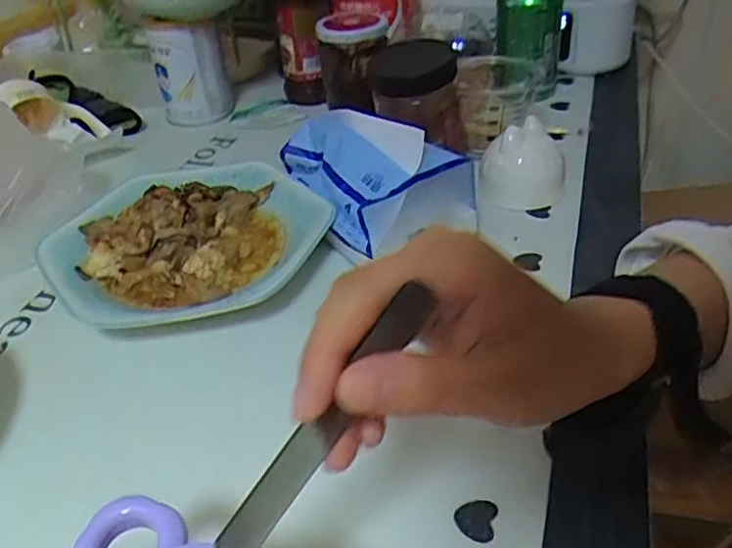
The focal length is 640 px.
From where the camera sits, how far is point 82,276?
448 mm

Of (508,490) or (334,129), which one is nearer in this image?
(508,490)

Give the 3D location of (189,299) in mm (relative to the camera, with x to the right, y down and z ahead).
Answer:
(-118, 17, 432)

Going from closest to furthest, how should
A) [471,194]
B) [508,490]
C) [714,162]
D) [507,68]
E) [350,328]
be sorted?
[350,328], [508,490], [471,194], [507,68], [714,162]

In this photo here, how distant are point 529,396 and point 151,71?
630 mm

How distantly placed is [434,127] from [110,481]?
1.199 feet

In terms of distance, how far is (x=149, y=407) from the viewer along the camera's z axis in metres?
0.40

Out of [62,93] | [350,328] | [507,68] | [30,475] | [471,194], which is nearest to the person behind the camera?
[350,328]

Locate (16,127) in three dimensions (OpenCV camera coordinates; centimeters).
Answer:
(-28.1, -11.8, 51.8)

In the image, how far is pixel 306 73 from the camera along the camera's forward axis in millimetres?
690

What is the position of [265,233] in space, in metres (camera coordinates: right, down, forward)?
(-0.077, -0.031, 0.496)

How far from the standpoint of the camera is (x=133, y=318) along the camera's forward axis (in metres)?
0.40

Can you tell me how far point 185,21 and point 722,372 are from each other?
1.826ft

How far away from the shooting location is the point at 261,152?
0.66 meters

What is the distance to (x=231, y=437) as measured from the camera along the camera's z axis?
0.41 m

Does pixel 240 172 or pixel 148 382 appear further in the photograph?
pixel 240 172

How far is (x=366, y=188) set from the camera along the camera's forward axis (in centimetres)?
44.0

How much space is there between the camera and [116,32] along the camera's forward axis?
82.8 cm

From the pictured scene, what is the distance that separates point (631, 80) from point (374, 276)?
2.456ft

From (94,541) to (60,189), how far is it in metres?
0.37

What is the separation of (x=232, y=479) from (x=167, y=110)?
0.44m

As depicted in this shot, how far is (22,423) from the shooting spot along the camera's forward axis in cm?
38.7

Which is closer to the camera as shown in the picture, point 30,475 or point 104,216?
point 30,475
